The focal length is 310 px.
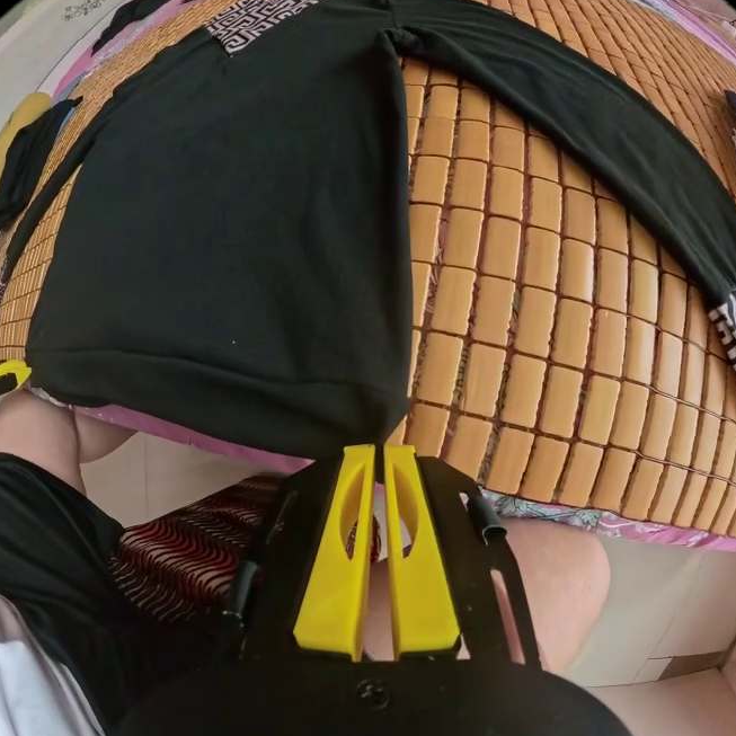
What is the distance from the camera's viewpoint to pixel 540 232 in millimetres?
171

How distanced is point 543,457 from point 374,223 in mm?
170

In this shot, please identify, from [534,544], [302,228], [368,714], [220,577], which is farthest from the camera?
[220,577]

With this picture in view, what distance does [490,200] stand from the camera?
0.586ft

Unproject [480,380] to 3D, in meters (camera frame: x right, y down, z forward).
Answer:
(0.063, 0.005, 0.171)

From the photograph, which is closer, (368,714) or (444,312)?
(368,714)

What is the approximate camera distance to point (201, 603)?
246 millimetres

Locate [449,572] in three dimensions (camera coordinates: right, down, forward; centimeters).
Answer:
(1.9, 4.6, 6.1)

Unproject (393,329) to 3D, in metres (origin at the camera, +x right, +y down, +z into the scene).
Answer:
(0.014, -0.022, 0.179)

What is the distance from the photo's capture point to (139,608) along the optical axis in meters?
0.225

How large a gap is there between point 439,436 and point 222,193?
9.22 inches

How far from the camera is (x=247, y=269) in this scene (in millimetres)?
204

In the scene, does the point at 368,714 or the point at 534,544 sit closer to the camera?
the point at 368,714

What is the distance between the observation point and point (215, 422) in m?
0.202

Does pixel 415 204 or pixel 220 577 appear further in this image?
pixel 220 577

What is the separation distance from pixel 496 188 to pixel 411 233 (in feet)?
0.206

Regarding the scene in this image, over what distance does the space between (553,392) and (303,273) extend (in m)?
0.164

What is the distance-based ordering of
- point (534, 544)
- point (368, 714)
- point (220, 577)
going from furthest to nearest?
point (220, 577) → point (534, 544) → point (368, 714)

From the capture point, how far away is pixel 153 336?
8.11 inches

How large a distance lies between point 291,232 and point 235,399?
114 millimetres

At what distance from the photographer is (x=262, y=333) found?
0.645 ft

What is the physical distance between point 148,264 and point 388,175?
191 millimetres

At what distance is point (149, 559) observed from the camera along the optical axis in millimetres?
292
